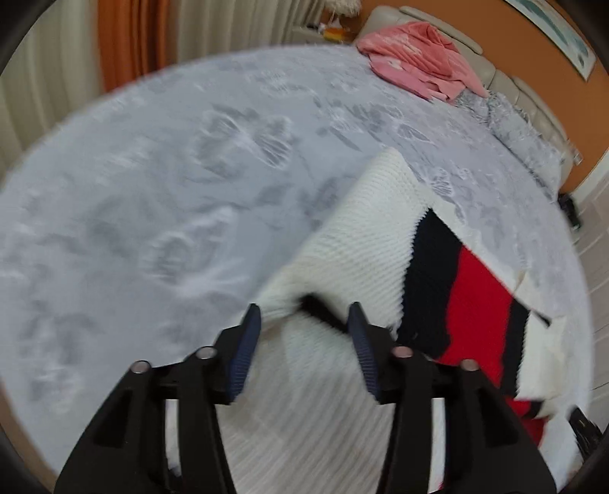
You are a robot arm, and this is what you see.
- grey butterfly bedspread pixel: column 152, row 182
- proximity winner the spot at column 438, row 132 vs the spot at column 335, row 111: the spot at column 335, row 111
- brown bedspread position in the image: no brown bedspread in view
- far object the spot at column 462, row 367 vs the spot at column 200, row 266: the spot at column 200, row 266
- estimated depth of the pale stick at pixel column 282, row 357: pale stick not visible
